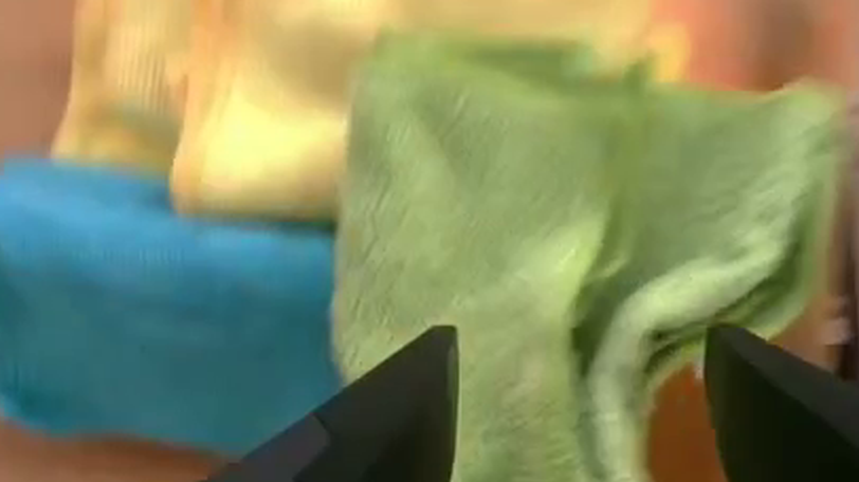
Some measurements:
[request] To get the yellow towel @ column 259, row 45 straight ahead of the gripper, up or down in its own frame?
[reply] up
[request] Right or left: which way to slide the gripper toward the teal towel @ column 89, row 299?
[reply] left
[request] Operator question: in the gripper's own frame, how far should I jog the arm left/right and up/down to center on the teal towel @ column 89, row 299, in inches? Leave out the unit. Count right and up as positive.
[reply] -5.1, -1.0
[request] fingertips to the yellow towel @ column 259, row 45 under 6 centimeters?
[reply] no
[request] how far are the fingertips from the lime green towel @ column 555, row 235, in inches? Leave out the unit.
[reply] 1.8
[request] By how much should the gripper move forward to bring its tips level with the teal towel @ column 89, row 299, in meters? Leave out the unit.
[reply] 0.071
